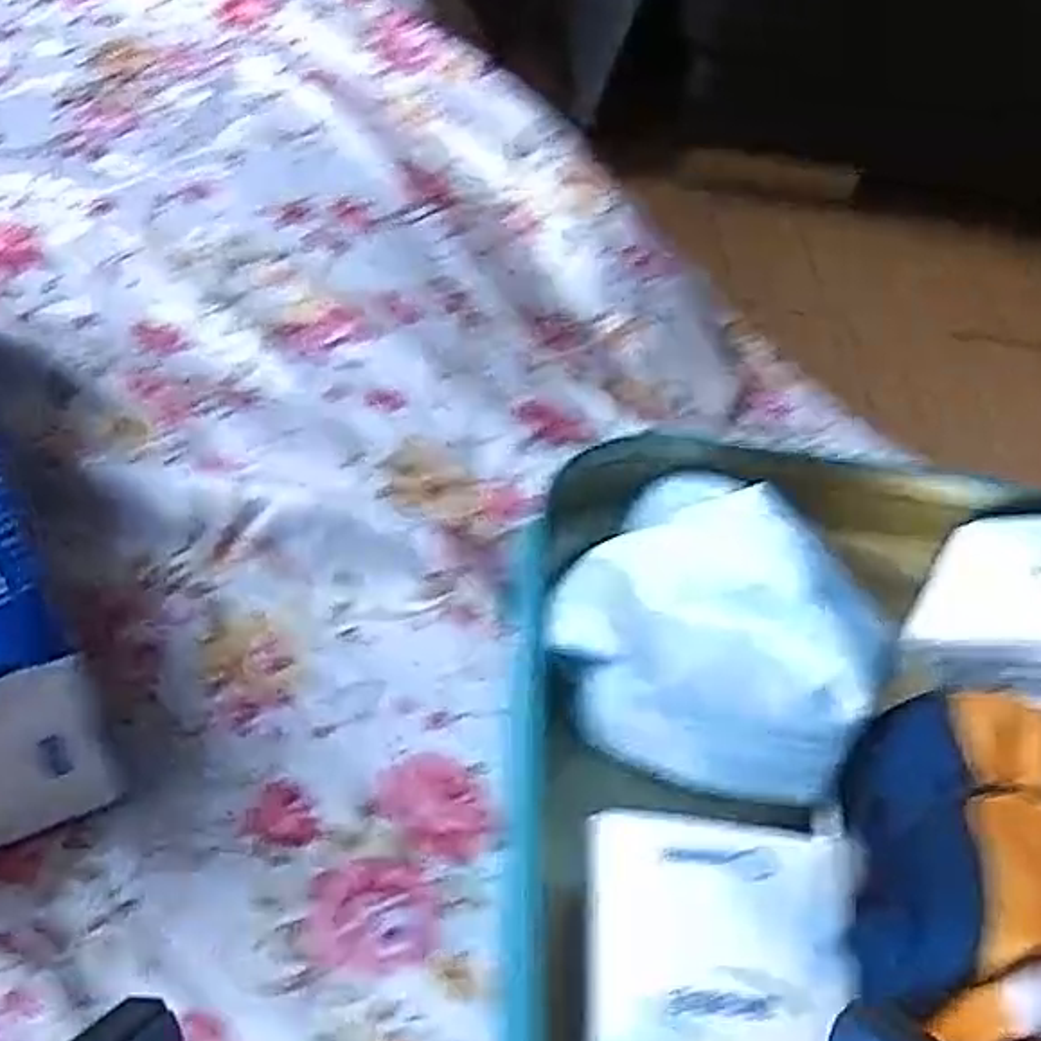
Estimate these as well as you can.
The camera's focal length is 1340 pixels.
Prompt: Is the 4 centimeters finger gap too small to fit the light blue cloth at (x=725, y=642)?
Response: Yes.

Prompt: Assuming the camera doesn't move, which way should the light blue cloth at (x=725, y=642) be pushed sideways so it sits in the horizontal centre of the image?
Response: left

